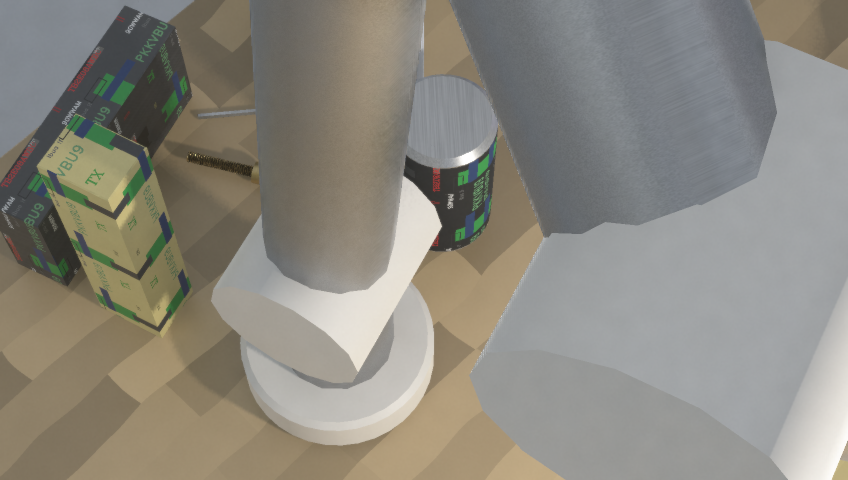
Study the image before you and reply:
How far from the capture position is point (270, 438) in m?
0.954

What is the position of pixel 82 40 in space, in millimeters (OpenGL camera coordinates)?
(-470, 275, -2094)

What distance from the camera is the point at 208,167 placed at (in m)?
1.040

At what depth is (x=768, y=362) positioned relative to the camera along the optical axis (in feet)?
1.147

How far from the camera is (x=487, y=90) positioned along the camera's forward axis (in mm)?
392

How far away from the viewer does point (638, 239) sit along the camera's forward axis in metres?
0.364

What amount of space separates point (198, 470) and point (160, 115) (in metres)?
0.244

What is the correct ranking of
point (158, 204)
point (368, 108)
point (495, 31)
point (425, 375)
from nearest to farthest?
point (495, 31) < point (368, 108) < point (158, 204) < point (425, 375)

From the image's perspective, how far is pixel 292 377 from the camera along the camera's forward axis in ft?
3.066

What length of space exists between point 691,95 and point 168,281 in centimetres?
63.1

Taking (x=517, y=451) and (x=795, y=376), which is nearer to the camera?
(x=795, y=376)

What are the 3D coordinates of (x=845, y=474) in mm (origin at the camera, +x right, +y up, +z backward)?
(261, -145, -944)

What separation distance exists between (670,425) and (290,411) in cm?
58.9

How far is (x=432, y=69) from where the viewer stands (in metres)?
1.076

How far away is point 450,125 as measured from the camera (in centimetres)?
91.4

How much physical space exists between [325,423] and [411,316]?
87 millimetres

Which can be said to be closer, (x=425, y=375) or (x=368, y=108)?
(x=368, y=108)
